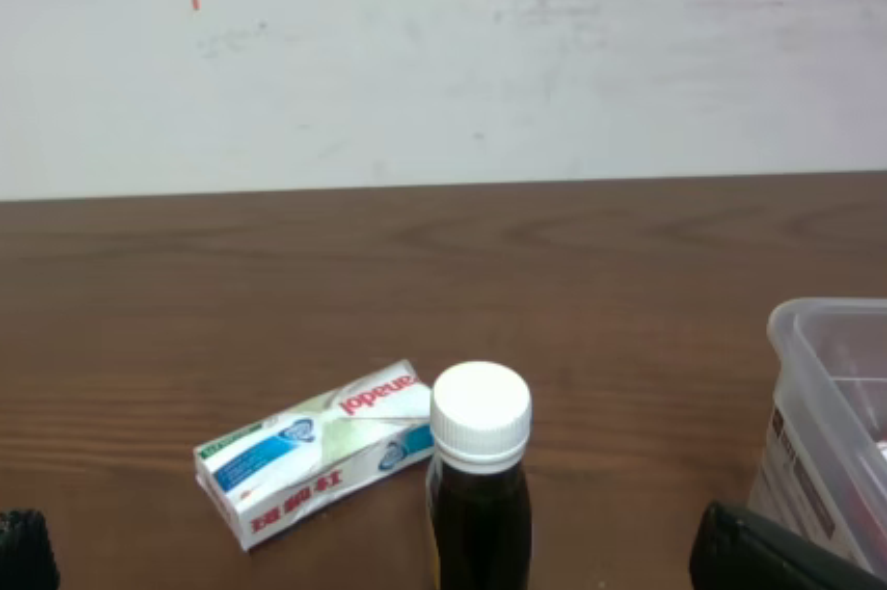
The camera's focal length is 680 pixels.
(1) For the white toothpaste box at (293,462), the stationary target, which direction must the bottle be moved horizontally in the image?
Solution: left
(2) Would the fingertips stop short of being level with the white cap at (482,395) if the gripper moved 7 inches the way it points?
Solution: no
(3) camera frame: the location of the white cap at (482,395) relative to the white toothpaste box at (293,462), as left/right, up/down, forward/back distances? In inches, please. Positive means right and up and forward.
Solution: (+2.5, +1.6, -3.6)
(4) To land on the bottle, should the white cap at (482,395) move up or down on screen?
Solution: down
